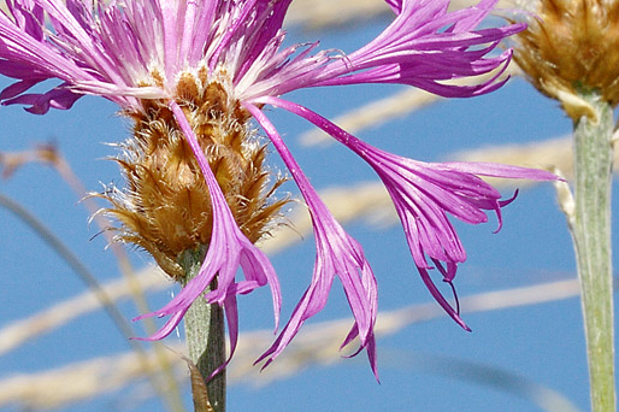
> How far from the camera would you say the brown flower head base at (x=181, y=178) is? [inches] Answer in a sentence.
From the viewpoint of this photo, the brown flower head base at (x=181, y=178) is 6.0 inches away.
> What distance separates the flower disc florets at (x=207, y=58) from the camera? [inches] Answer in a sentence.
The camera is separated from the flower disc florets at (x=207, y=58) by 6.2 inches.
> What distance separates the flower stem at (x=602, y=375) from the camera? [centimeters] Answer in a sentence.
The distance between the lens and the flower stem at (x=602, y=375) is 16.7 centimeters.
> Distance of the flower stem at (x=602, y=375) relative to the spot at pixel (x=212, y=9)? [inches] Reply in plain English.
Straight-line distance, the spot at pixel (x=212, y=9) to the flower stem at (x=602, y=375): 1.7 inches.
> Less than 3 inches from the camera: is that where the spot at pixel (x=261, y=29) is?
Nope
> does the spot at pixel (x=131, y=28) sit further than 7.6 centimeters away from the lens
Yep
